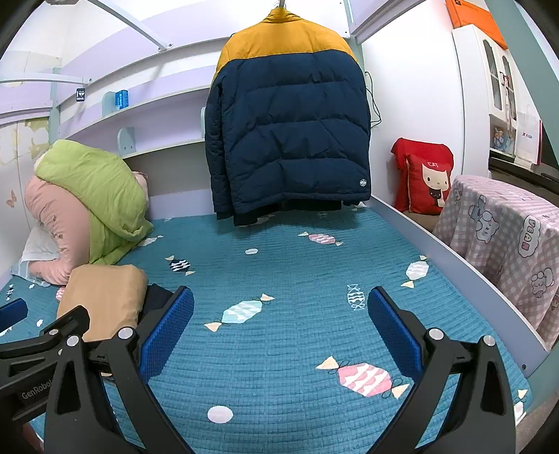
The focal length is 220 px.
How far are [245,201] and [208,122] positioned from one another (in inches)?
11.63

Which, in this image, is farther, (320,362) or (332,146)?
(332,146)

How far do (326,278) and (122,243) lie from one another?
80.6cm

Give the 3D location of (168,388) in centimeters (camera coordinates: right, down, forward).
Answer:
(-20.9, 30.4, 28.7)

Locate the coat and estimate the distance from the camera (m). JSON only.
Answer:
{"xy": [290, 131], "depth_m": 0.685}

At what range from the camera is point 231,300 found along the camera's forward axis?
0.529 meters

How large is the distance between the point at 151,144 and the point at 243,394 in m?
1.137

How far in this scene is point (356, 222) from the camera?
0.881 metres

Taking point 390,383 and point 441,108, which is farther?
point 441,108

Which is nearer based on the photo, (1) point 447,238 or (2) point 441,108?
(1) point 447,238

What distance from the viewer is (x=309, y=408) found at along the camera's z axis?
26.1 centimetres

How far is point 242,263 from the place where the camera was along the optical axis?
688 mm

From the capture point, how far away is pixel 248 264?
0.680 m

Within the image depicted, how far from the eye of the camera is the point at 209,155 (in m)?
0.695

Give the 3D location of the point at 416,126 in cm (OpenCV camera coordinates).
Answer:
(82.6, -60.8, 102.7)

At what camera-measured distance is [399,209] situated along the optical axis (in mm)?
1128

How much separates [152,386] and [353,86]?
95.8 centimetres

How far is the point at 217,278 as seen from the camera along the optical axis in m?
0.618
